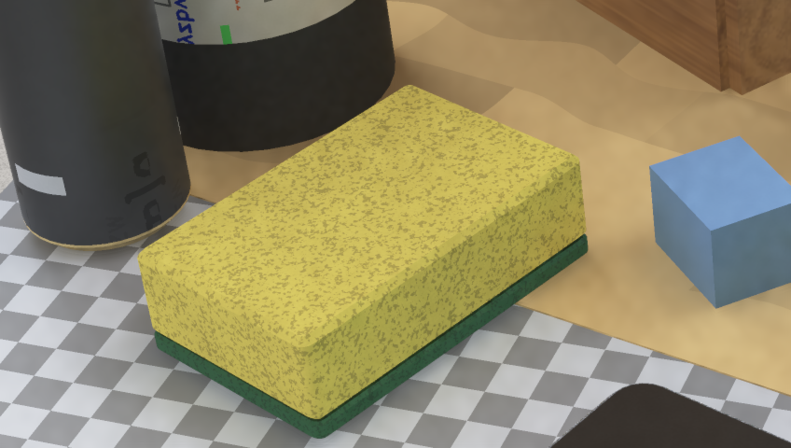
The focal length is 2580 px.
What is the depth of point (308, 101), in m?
0.816
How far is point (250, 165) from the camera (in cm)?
81.5
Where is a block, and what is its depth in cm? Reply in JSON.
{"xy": [724, 220], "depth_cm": 71.1}
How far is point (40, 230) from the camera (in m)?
0.785
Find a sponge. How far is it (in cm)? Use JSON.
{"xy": [364, 258], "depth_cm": 70.6}
